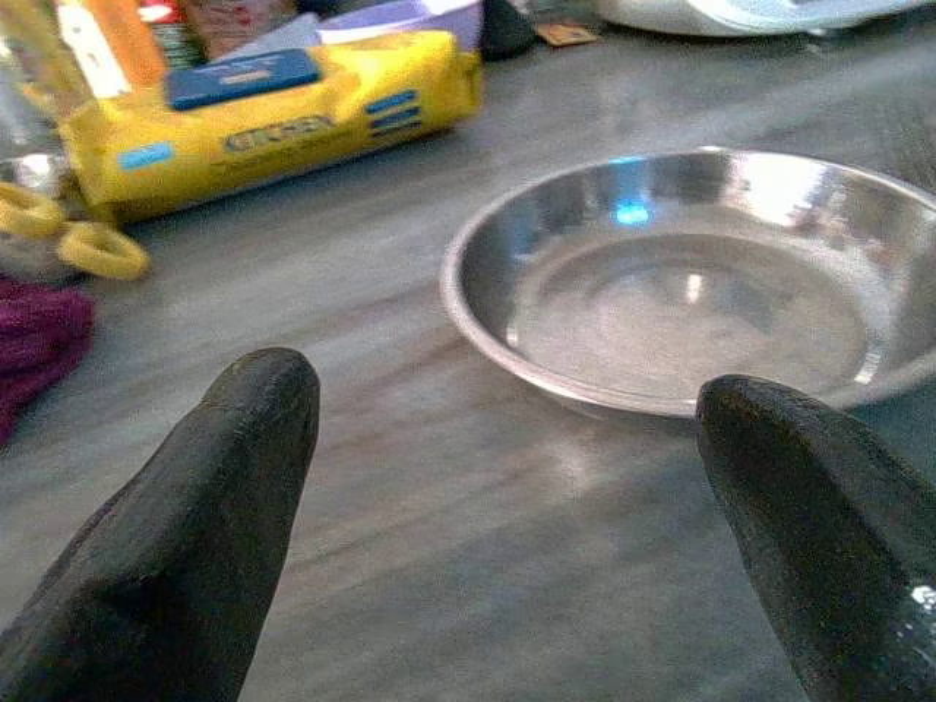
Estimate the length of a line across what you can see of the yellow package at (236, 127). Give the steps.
Real size: about 23.7 cm
Edge pixels: (76, 172), (479, 60)
Apparent size = sqrt((479 - 76)^2 + (172 - 60)^2) = 418 px
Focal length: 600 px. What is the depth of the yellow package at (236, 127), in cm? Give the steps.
Distance = focal length * real size / apparent size = 600 * 23.7 / 418 = 34.0 cm
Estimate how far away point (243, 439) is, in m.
0.07
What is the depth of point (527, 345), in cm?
20.0
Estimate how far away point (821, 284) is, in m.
0.20
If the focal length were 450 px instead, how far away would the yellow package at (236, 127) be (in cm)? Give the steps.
Distance = focal length * real size / apparent size = 450 * 23.7 / 418 = 25.5 cm
